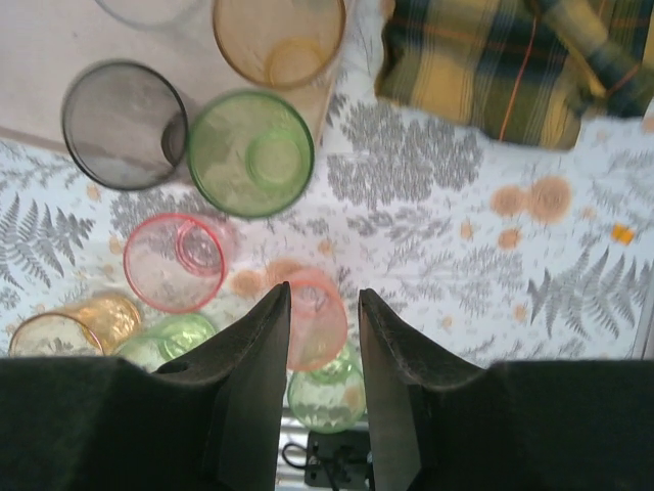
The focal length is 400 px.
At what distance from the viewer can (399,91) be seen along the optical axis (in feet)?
1.165

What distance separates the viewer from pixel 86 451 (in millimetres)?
31

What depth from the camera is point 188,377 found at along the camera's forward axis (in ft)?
0.136

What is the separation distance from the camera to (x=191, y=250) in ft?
1.365

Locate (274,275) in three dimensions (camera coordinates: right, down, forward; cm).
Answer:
(-5.7, 3.3, 42.1)

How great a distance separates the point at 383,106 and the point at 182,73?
0.646 ft

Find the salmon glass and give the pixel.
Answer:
[322, 327]

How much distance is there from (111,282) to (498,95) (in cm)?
42.7

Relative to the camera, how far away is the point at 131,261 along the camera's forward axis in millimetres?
414

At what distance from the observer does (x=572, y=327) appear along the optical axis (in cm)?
42.9

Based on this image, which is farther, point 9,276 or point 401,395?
point 9,276

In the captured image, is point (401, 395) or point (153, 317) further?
point (153, 317)

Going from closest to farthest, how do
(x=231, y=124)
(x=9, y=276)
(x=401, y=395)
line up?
(x=401, y=395)
(x=231, y=124)
(x=9, y=276)

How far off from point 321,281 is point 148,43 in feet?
0.936

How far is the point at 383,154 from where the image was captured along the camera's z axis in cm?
39.9

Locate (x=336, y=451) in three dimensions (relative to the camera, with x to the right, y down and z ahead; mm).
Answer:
(9, 233, 449)

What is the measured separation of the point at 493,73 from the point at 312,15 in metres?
0.175

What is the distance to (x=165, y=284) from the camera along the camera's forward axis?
16.35 inches
